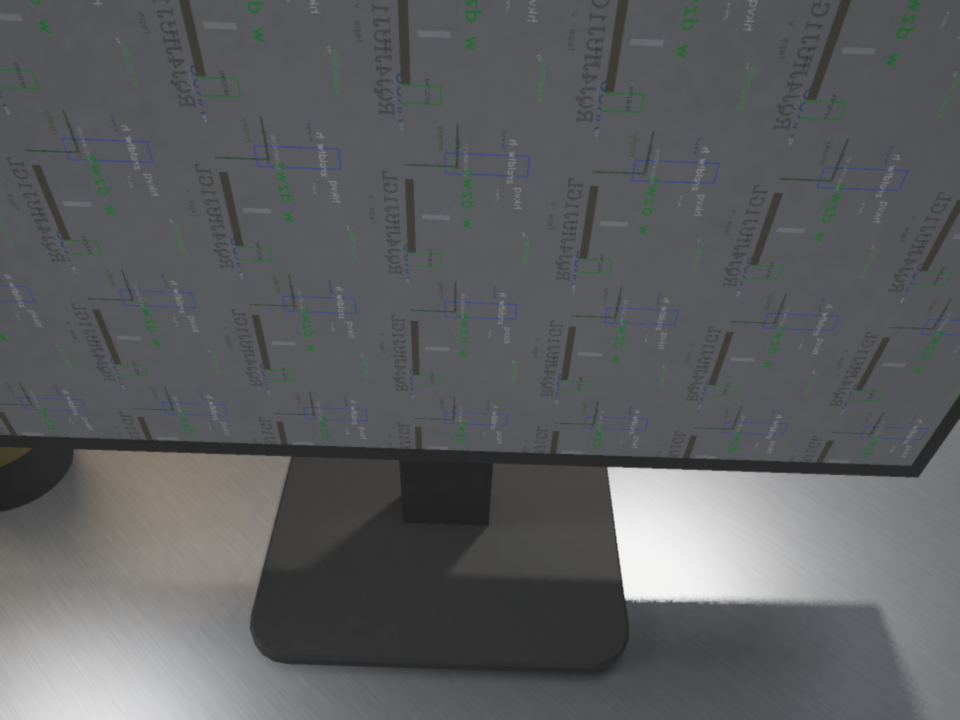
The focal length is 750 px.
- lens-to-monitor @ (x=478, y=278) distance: 33cm.
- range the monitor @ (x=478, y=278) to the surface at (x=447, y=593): 21cm.
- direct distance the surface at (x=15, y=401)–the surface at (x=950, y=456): 61cm.
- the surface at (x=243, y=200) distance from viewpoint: 31cm.
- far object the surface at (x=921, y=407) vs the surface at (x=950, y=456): The surface at (x=950, y=456).
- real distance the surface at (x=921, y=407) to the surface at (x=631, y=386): 15cm.
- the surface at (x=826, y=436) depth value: 40cm.
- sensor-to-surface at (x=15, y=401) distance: 39cm.
